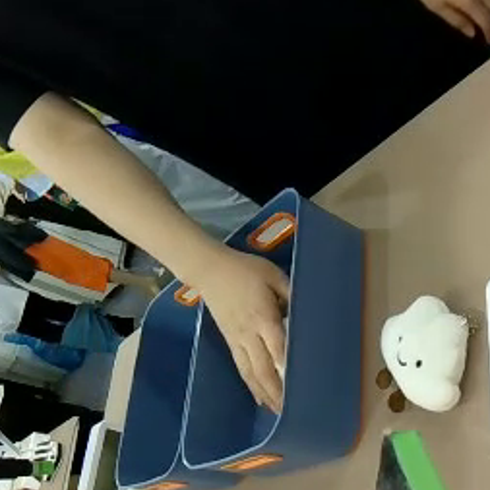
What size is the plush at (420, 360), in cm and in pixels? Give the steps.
True span ~ 9.2 cm
Edge pixels: (414, 403), (431, 296)
Apparent span = sqrt((431 - 414)**2 + (403 - 296)**2) = 108 px
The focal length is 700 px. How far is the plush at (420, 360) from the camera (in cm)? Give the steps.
Distance = focal length * true span / apparent span = 700 * 9.2 / 108 = 59.6 cm
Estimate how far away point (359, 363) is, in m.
0.674
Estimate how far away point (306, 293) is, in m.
0.661
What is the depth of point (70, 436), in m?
2.121
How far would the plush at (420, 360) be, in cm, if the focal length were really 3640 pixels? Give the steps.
Distance = focal length * true span / apparent span = 3640 * 9.2 / 108 = 310.1 cm
